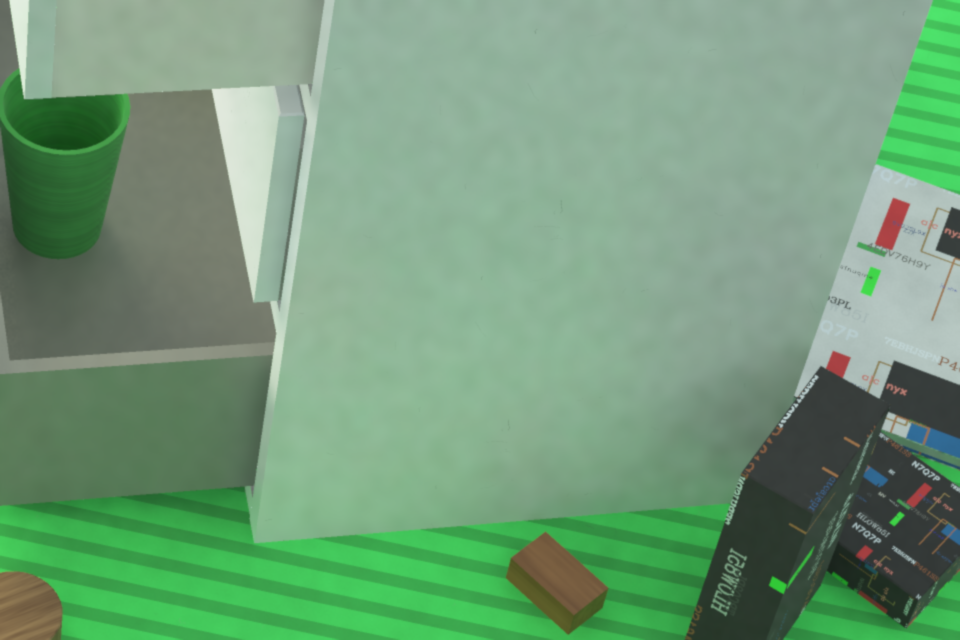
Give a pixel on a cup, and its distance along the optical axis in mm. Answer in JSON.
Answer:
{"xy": [60, 166], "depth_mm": 1729}

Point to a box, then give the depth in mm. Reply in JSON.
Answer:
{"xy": [789, 513], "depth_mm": 1594}

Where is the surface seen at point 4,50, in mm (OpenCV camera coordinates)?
(-275, -156, 1895)

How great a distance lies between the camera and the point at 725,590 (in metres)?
1.662

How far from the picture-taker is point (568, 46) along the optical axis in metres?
1.463

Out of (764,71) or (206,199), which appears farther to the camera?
(206,199)

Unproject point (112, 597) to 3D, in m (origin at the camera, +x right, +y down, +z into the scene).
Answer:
(-0.190, 0.144, 1.693)

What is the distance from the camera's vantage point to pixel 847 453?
1.610 meters

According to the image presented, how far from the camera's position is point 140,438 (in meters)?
1.677

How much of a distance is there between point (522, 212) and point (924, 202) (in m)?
0.453

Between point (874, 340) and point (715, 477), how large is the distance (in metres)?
0.156

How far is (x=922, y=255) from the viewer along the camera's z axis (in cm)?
190.5

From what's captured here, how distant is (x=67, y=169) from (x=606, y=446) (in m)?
0.321

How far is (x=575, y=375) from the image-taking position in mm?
1663

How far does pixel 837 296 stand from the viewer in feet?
6.156

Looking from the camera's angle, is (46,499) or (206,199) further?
(206,199)

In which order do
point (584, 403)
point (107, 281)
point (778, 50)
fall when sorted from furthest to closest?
point (107, 281)
point (584, 403)
point (778, 50)

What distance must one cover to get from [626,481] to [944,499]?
6.90 inches

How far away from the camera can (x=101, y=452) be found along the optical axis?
5.511 ft
